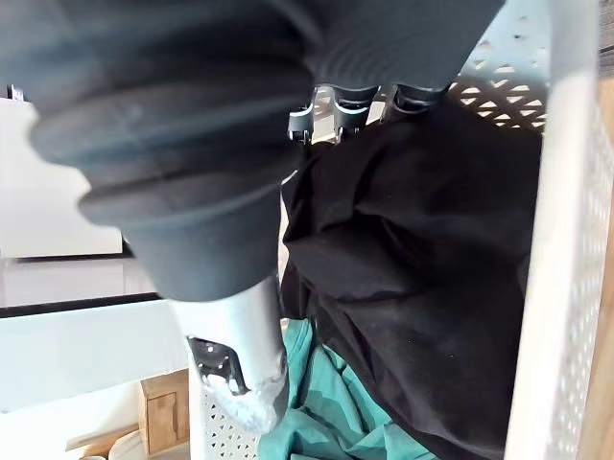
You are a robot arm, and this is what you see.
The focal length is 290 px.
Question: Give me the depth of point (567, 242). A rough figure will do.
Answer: 6 cm

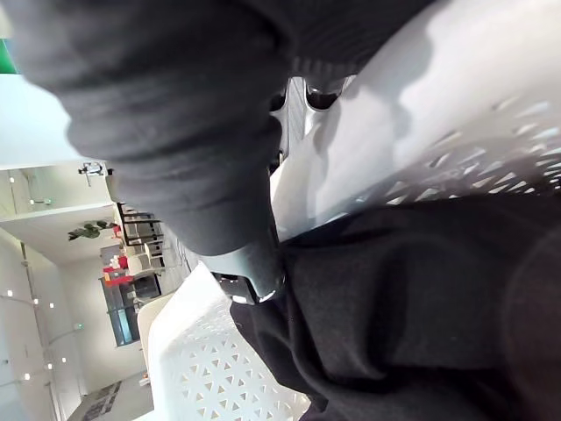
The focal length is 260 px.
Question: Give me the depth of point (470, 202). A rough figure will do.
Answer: 10 cm

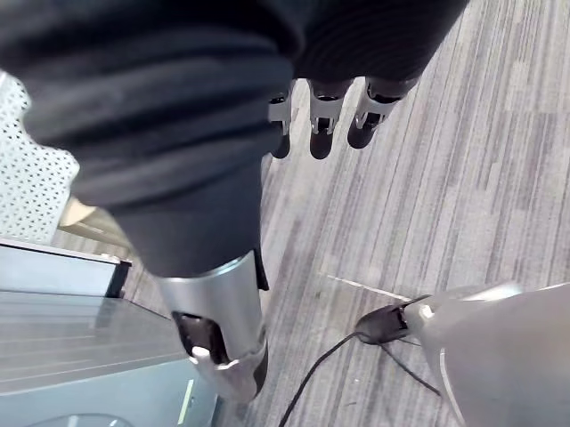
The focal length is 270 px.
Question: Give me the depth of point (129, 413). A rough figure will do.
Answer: 45 cm

